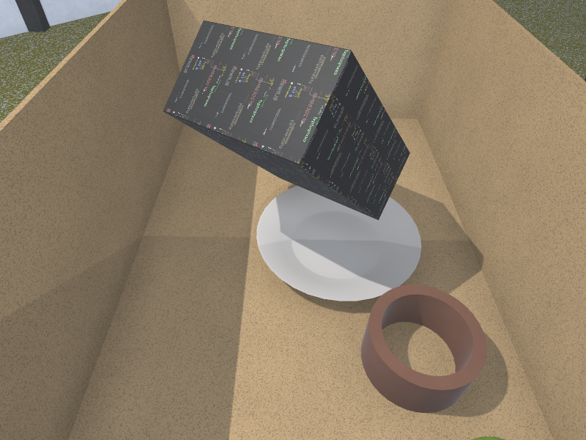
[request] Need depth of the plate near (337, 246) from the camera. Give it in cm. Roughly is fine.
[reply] 46 cm
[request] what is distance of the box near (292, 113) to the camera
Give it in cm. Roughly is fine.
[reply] 28 cm
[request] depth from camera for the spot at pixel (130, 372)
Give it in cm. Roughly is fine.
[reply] 35 cm
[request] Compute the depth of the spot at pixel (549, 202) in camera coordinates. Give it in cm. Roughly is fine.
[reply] 33 cm
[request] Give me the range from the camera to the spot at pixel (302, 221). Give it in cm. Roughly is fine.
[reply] 49 cm
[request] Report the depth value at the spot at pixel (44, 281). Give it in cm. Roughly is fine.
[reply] 28 cm
